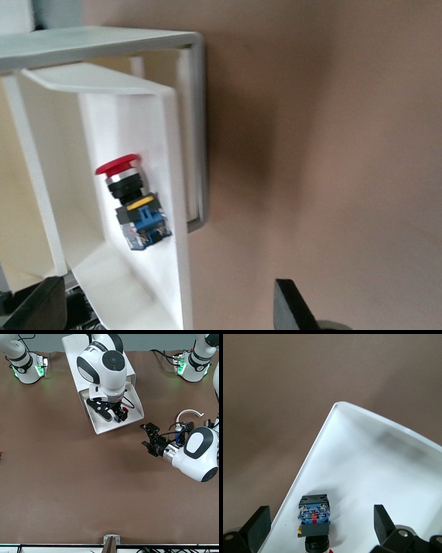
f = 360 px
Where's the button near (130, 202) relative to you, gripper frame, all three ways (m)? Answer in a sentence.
I can touch the button near (130, 202) with my fingertips by moving 0.040 m left, 0.021 m up and 0.125 m forward.
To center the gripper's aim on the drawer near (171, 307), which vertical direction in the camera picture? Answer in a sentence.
To line up on the drawer near (171, 307), the camera view shows the gripper should go down.
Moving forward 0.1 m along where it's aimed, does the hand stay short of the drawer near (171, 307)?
yes
